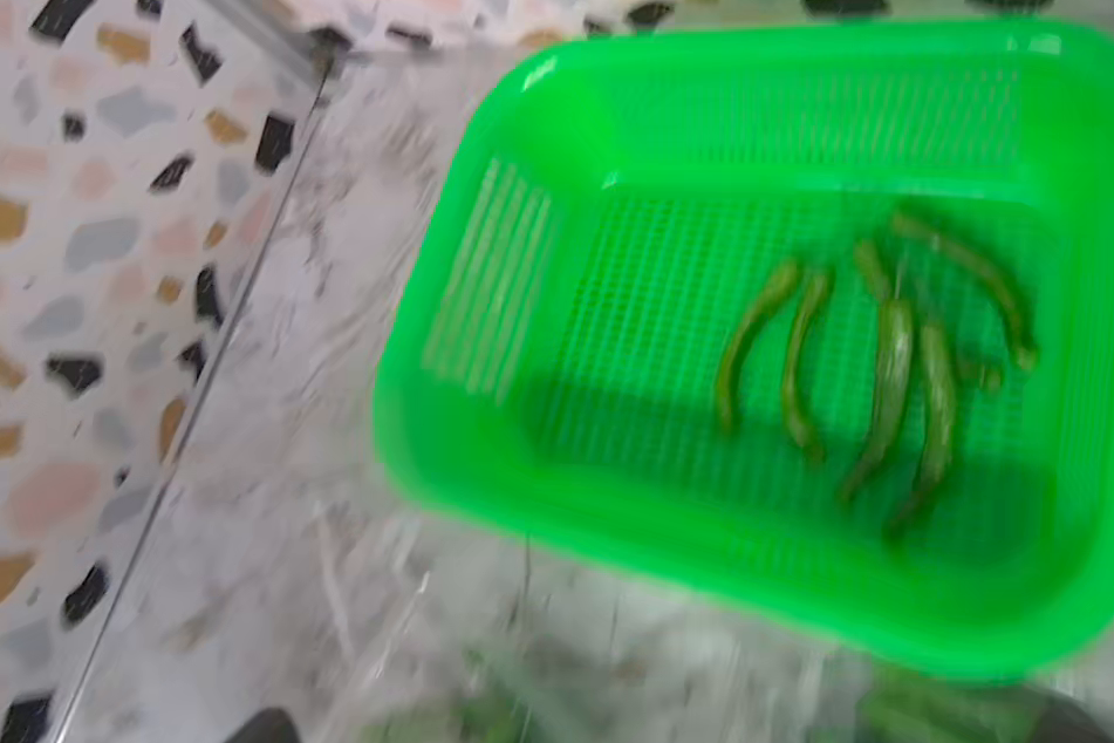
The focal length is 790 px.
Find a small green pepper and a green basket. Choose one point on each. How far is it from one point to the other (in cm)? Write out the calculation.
Small green pepper: pixel (781, 286), depth ≈ 45.8 cm
Green basket: pixel (656, 164), depth ≈ 53.0 cm
Gap across the image ≈ 10.7 cm
Depth gap = 53.0 - 45.8 = 7.2 cm
Distance = sqrt(gap across the image^2 + depth gap^2) = sqrt(10.7^2 + 7.2^2) = 12.9 cm
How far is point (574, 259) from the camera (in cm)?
53.9
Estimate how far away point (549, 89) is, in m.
0.492
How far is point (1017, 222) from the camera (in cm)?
43.0
